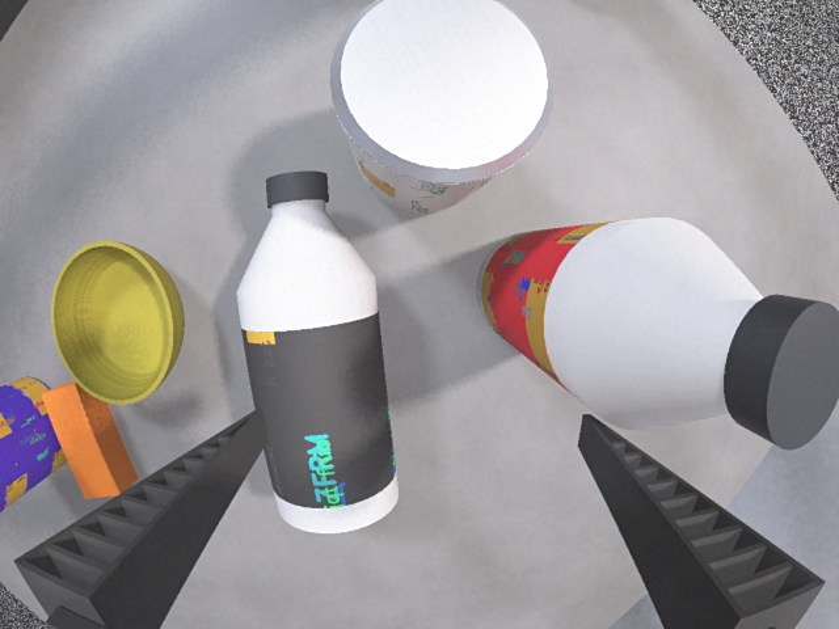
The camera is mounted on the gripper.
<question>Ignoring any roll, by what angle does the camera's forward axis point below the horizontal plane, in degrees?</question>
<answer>81°.</answer>
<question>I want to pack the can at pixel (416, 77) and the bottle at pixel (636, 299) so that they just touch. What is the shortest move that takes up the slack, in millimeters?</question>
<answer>31 mm.</answer>
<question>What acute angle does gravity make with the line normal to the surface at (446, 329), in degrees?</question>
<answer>0°.</answer>
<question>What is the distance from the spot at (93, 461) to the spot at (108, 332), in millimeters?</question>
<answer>87 mm.</answer>
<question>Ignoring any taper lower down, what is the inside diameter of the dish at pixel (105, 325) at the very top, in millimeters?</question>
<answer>89 mm.</answer>
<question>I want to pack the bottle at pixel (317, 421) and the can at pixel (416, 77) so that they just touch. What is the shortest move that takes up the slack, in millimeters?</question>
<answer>15 mm.</answer>
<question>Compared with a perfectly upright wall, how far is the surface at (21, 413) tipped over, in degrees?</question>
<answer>0°.</answer>
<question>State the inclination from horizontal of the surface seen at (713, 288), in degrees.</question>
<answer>62°.</answer>
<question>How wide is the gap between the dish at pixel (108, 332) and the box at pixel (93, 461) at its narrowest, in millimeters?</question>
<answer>7 mm.</answer>
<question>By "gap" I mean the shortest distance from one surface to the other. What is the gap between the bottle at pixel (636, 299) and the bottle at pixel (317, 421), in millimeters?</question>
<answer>54 mm.</answer>
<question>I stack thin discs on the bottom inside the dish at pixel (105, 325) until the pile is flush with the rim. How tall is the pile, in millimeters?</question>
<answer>30 mm.</answer>
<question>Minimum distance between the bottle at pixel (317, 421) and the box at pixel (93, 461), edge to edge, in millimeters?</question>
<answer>120 mm.</answer>
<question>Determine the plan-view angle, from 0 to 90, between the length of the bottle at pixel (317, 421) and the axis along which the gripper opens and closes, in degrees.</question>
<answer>85°.</answer>
